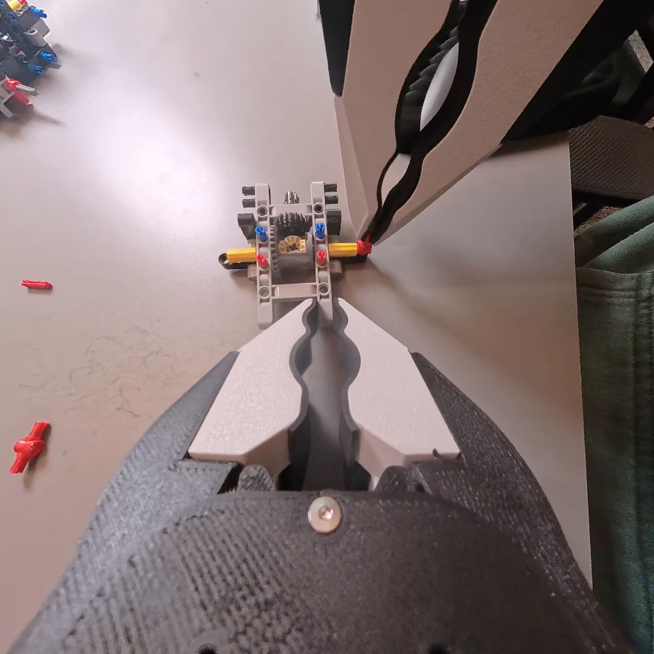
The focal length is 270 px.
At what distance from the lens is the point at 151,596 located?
4.1 cm

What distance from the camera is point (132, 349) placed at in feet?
0.516

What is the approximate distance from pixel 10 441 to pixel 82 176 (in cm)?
17.5

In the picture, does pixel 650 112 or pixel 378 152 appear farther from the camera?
pixel 650 112

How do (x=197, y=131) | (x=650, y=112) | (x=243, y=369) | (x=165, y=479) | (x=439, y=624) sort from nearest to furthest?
1. (x=439, y=624)
2. (x=165, y=479)
3. (x=243, y=369)
4. (x=197, y=131)
5. (x=650, y=112)

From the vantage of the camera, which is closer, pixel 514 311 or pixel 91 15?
pixel 514 311

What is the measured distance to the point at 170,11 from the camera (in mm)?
251

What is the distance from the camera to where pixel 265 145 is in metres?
0.200

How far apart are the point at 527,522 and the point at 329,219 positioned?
0.484ft

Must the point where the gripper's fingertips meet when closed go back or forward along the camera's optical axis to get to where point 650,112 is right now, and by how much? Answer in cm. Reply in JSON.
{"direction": "forward", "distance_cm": 42.2}

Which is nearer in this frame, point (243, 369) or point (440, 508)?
point (440, 508)

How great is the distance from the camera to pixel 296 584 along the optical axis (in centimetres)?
4.2

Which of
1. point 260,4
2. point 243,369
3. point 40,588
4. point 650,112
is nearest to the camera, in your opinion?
point 243,369

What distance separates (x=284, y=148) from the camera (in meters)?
0.199

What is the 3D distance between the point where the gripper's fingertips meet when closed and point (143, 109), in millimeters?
221

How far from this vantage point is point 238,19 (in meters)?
0.244

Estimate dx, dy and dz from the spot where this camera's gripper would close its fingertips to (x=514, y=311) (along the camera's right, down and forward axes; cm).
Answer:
(10.7, 0.6, 0.4)

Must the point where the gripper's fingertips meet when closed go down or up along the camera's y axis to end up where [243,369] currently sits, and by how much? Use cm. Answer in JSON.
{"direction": "down", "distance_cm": 2.8}

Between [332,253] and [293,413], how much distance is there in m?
0.105

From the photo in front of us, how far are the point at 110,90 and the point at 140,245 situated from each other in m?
0.155

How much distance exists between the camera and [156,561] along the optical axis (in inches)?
1.74

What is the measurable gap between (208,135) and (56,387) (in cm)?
19.4

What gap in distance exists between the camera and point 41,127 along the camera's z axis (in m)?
0.212

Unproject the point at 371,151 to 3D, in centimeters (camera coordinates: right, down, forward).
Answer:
(1.6, -6.4, 10.0)

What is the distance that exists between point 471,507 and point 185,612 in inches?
2.05

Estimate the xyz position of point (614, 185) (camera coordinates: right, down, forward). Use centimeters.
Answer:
(26.5, -13.0, 25.2)

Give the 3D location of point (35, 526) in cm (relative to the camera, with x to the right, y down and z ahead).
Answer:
(-14.0, 9.6, 13.2)
